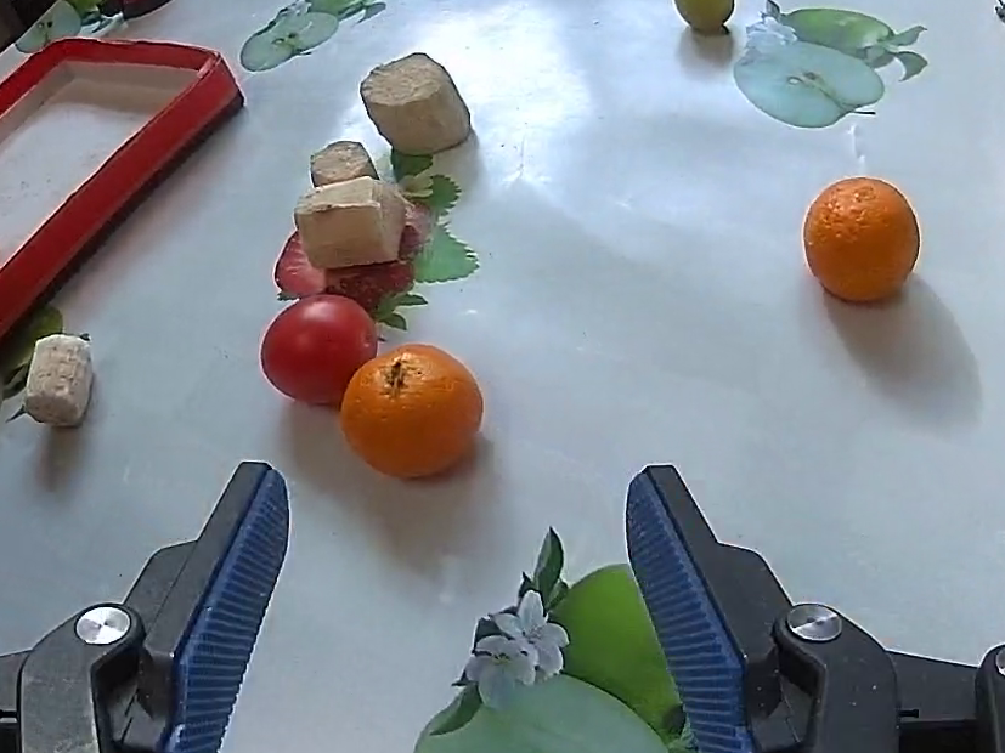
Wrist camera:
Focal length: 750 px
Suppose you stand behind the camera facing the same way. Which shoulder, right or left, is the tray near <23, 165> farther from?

Right

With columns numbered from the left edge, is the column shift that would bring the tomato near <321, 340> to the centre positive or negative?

Positive

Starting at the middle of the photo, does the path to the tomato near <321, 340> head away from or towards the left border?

Towards

